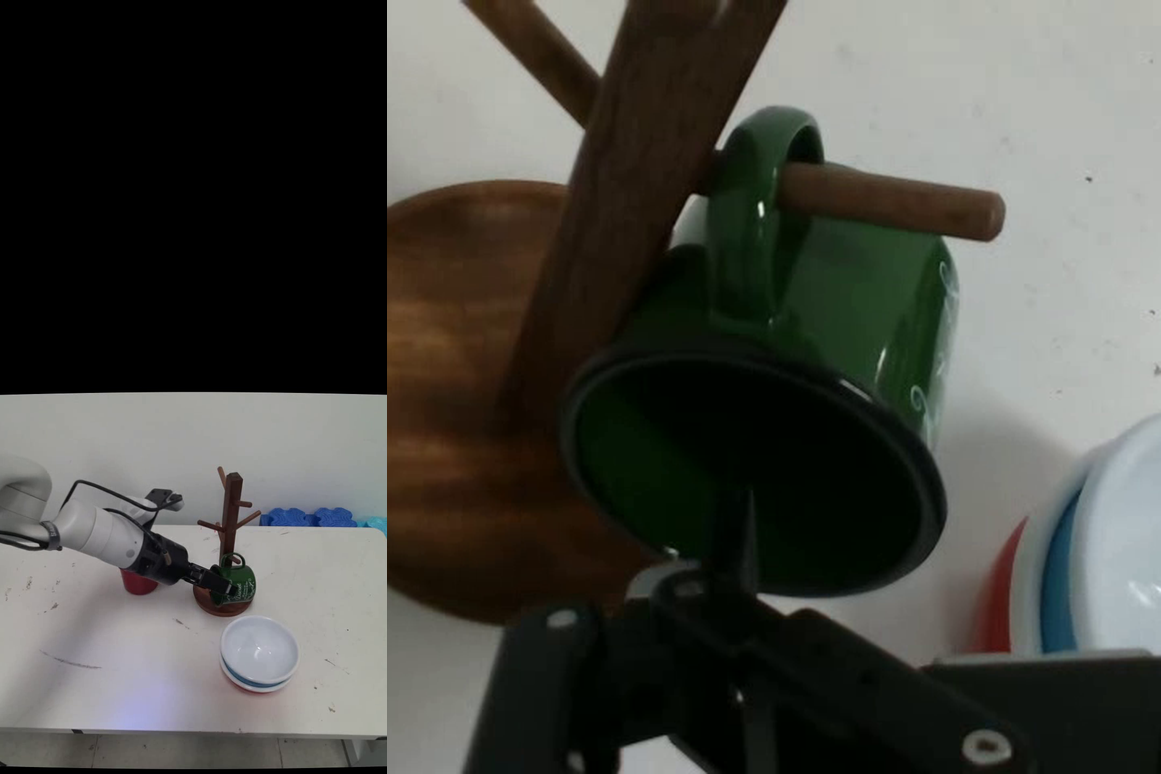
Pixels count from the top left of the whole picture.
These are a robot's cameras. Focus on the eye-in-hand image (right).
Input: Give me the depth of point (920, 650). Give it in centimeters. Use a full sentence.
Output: Along the camera's viewing axis, point (920, 650) is 32.8 cm out.
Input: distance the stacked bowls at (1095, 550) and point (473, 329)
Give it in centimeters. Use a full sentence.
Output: A straight line from the stacked bowls at (1095, 550) to point (473, 329) would be 19.4 cm long.
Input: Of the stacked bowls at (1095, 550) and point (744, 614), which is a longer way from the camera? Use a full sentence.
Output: Out of the stacked bowls at (1095, 550) and point (744, 614), the one further from the camera is the stacked bowls at (1095, 550).
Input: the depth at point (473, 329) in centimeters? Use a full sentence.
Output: Point (473, 329) appears at a camera distance of 30.4 cm.
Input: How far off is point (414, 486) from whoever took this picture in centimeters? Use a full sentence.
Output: The range from the camera to point (414, 486) is 27.9 cm.
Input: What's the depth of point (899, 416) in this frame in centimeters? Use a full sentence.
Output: The camera sees point (899, 416) at a depth of 20.0 cm.
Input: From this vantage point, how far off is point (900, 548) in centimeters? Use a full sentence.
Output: The camera sees point (900, 548) at a depth of 22.7 cm.
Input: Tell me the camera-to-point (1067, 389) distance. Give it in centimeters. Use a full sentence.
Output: Looking through the camera, point (1067, 389) is about 40.6 cm away.
